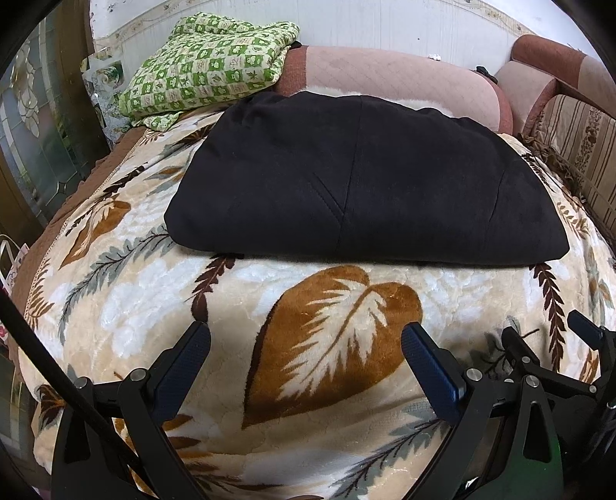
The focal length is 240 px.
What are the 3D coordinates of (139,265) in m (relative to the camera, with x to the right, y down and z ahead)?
(-0.173, 0.010, 0.202)

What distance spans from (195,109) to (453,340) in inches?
29.31

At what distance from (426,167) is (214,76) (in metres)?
0.546

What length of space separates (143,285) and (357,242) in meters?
0.203

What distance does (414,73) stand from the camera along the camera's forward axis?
0.465m

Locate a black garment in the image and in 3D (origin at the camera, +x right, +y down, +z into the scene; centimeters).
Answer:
(362, 181), at (4.2, -5.6, 16.8)

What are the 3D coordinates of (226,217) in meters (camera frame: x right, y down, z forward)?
(-0.064, -0.031, 0.180)

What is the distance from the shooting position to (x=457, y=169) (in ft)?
0.567

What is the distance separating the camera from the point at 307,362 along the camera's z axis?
15.3cm

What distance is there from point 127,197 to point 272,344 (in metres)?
0.328

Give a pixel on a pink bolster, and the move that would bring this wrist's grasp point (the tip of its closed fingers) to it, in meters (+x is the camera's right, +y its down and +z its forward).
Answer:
(392, 81), offset (0.231, -0.508, 0.350)

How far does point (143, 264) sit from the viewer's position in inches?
8.07

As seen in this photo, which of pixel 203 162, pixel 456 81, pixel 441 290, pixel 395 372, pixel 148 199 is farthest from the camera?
pixel 456 81

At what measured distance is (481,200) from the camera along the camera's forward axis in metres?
0.164

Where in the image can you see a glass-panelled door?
[30,127]

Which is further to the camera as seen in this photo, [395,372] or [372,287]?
[372,287]

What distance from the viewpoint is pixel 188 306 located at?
178 mm

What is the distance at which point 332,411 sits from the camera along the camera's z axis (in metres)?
0.131

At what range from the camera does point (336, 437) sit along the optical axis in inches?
4.26

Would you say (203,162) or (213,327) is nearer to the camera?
(213,327)

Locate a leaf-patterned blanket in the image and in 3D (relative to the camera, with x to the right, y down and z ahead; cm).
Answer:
[114,307], at (-18.5, 5.0, 16.9)

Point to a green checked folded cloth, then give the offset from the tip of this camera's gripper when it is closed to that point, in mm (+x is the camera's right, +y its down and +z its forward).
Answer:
(208, 65), offset (-240, -500, 268)
